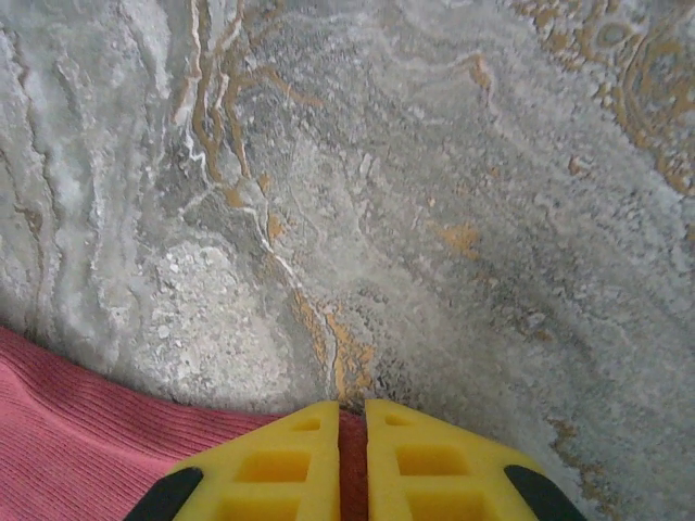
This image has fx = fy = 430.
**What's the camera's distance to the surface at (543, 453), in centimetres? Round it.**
Approximately 9 centimetres.

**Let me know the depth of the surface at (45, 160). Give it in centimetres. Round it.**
Approximately 14 centimetres.

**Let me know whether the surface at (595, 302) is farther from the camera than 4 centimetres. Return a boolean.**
True

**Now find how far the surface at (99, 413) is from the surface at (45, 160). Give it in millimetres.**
Approximately 86 millimetres.

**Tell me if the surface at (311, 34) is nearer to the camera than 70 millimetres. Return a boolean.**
False

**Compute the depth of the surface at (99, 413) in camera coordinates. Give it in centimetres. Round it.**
Approximately 12 centimetres.

